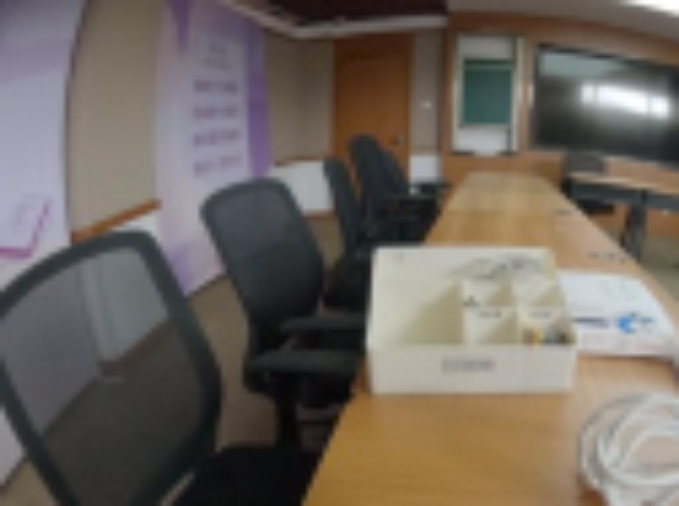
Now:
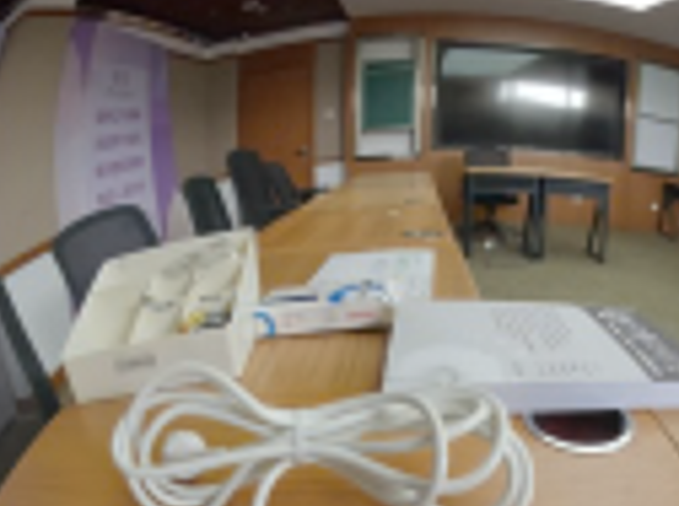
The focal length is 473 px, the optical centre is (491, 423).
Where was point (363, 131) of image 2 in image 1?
[461, 126]
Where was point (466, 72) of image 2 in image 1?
[560, 75]
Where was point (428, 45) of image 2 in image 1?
[526, 46]
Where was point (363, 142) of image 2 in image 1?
[460, 136]
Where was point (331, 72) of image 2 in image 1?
[429, 64]
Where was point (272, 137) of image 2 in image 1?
[367, 123]
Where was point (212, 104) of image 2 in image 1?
[306, 85]
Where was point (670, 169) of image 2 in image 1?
out of view
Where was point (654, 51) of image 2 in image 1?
out of view
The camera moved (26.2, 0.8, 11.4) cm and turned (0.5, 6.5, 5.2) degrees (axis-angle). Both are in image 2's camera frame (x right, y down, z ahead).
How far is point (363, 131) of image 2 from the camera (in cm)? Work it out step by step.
In image 1: (461, 126)
Lens distortion: too large to triangulate
Depth by eye ≈ 436.3 cm
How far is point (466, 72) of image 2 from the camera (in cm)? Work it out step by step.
In image 1: (560, 75)
Lens distortion: too large to triangulate
Depth by eye ≈ 412.6 cm
